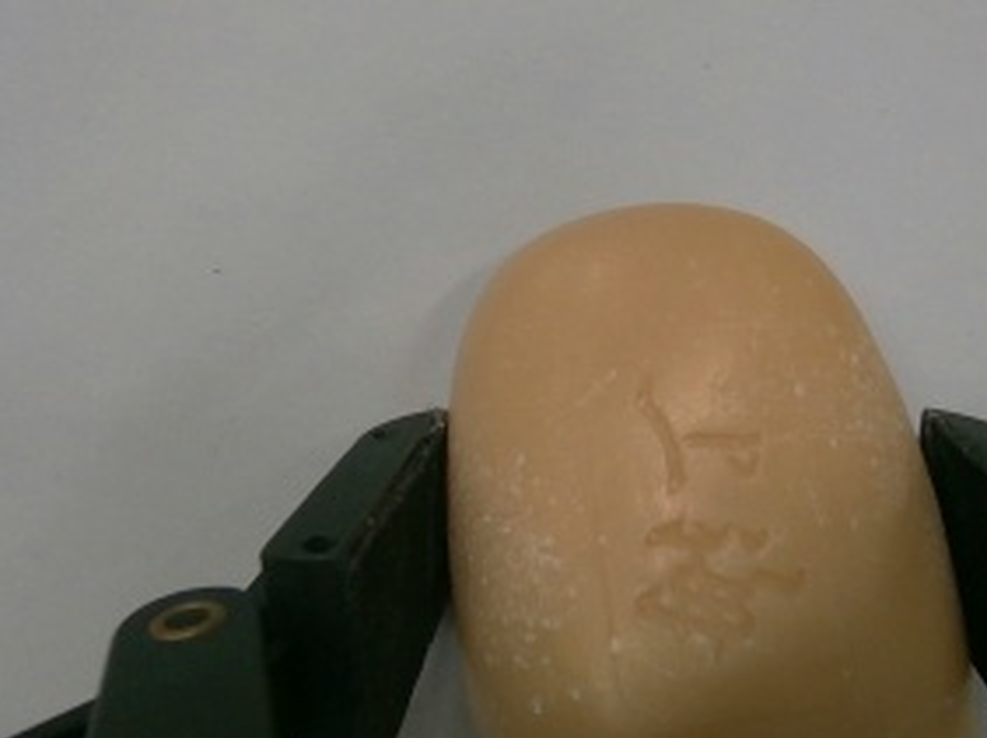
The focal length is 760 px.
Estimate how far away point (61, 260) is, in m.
0.123
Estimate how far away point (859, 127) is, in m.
0.132
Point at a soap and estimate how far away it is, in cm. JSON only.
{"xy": [708, 596], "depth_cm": 6.9}
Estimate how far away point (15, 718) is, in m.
0.099
